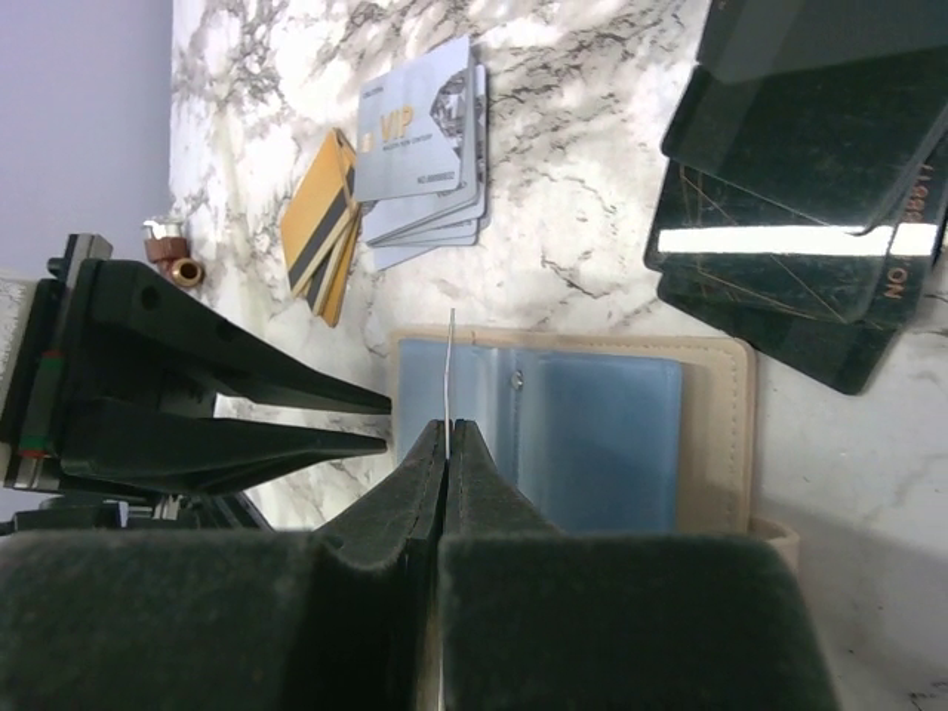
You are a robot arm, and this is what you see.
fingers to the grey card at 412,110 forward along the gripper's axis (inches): 5.8
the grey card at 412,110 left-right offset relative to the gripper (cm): left 1.9
